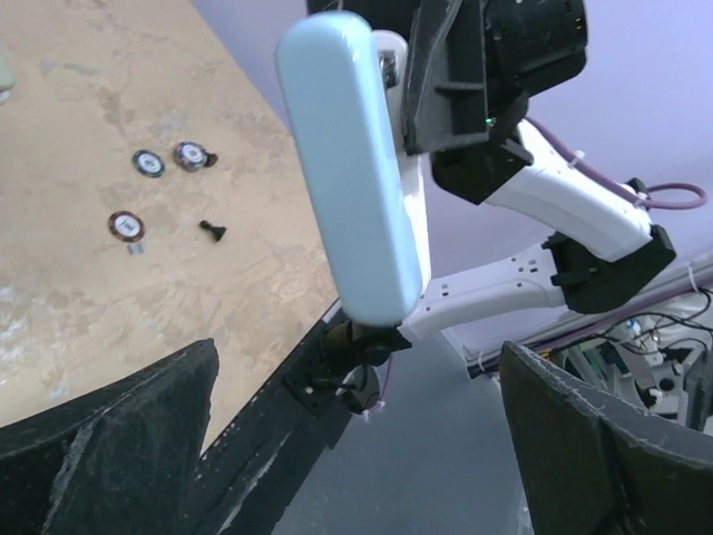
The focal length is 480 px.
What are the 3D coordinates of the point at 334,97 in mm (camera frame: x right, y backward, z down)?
(-6, -138, -49)

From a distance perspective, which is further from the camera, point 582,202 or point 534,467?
point 582,202

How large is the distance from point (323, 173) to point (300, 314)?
1.828 ft

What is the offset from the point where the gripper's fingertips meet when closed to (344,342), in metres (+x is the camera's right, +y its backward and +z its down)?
(-0.016, -0.499, 0.076)

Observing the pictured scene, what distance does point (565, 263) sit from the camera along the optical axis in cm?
50.6

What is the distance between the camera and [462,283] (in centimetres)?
55.8

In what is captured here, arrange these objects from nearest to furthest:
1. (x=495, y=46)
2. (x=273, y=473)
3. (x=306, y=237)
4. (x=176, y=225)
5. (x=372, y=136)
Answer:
(x=372, y=136), (x=495, y=46), (x=273, y=473), (x=176, y=225), (x=306, y=237)

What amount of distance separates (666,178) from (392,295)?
0.708 m

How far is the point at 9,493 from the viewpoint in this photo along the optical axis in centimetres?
6.6

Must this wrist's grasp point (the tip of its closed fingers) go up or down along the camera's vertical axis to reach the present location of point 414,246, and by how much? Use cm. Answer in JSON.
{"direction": "up", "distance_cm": 3.3}

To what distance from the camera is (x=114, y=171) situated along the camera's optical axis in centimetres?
58.4

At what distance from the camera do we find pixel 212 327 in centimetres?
58.5

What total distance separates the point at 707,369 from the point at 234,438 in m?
0.717

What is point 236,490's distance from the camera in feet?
1.686

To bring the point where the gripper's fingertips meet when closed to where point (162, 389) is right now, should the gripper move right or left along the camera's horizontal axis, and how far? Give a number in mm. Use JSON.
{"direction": "left", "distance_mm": 45}

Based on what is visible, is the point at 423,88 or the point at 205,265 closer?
the point at 423,88

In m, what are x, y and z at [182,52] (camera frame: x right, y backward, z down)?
(-0.270, -0.758, -0.333)

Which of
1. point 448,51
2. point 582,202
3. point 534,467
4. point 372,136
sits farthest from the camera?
point 582,202

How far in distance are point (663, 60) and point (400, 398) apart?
0.617 m

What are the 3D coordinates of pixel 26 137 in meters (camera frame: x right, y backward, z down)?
(-0.352, -0.528, -0.138)

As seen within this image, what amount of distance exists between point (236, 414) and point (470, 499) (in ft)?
1.446

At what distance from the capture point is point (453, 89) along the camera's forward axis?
20.8 centimetres

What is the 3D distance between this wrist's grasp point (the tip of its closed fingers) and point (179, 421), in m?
0.054

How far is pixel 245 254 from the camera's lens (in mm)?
670

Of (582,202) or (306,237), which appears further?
(306,237)

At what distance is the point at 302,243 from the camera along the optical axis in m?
0.762

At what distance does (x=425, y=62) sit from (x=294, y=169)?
2.209 feet
